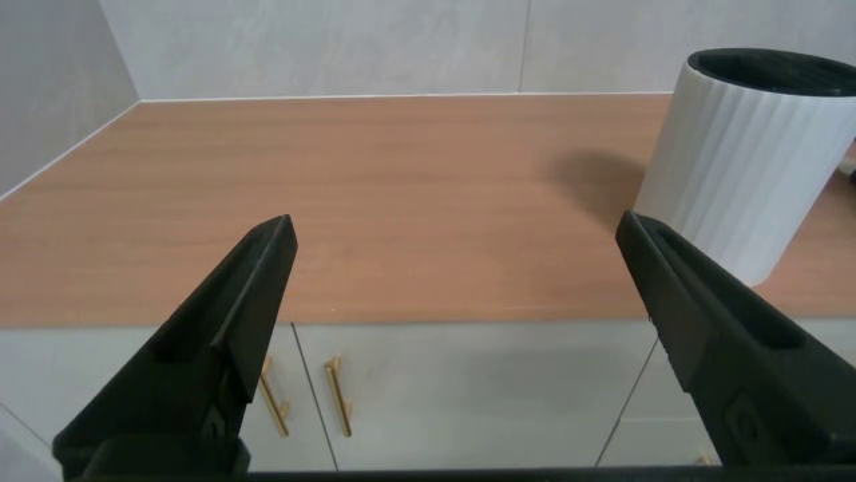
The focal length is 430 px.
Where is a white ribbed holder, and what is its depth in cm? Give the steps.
Position in the image: (749, 161)
Edge pixels: (672, 94), (822, 189)
Size in pixels = √((822 - 672)² + (189 - 94)²) = 178 px
Actual size ≈ 15.3 cm
Distance from the camera = focal length · actual size / size in pixels = 430 · 15.3 / 178 = 37.0 cm
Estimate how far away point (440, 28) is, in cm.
82.7
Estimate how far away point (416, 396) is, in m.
0.553
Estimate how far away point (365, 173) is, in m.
0.648
